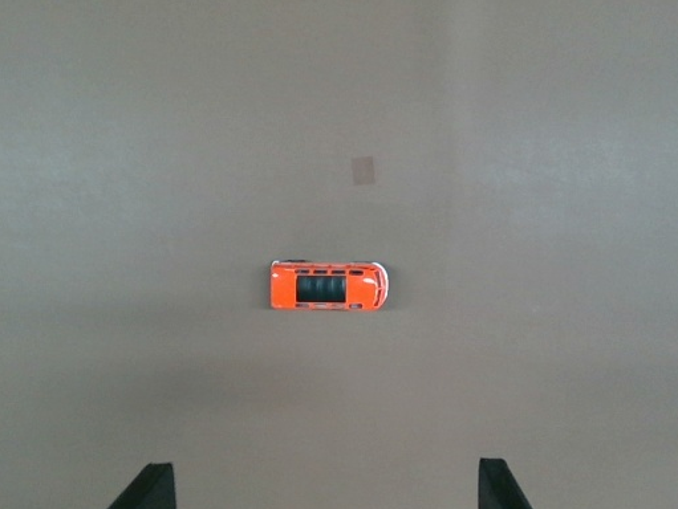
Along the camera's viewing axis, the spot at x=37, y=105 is 56.9 cm out.
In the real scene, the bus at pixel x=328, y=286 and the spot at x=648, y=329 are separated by 36.4 cm, point to point.
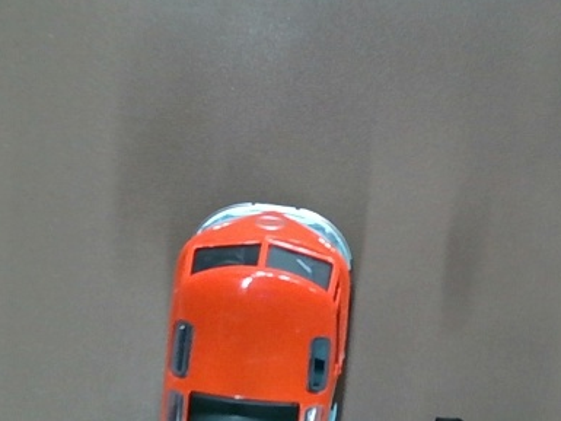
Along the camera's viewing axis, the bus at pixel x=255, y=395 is 14.0 cm out.
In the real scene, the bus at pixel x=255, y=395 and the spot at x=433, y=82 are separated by 10.8 cm, point to point.
